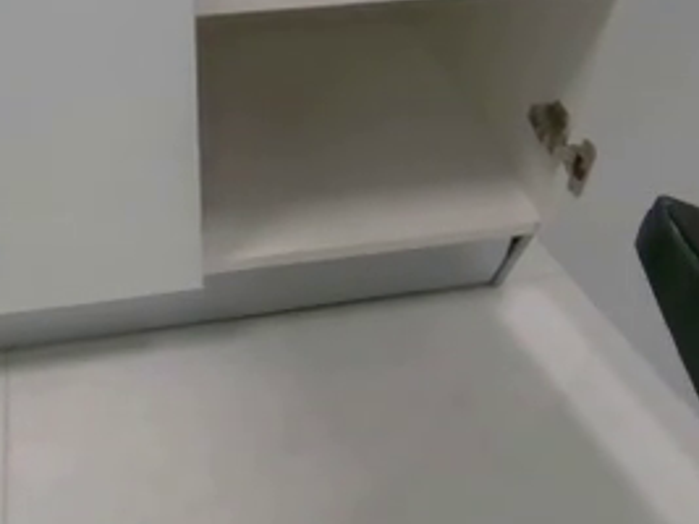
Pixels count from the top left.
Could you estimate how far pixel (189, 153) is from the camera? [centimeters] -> Around 73.7 cm.
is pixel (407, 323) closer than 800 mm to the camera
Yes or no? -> No.
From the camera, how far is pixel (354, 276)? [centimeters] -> Around 96.8 cm.
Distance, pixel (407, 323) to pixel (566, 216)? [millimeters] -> Around 206 mm.
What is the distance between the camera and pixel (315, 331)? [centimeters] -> Around 94.8 cm.
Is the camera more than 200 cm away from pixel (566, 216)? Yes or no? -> No.
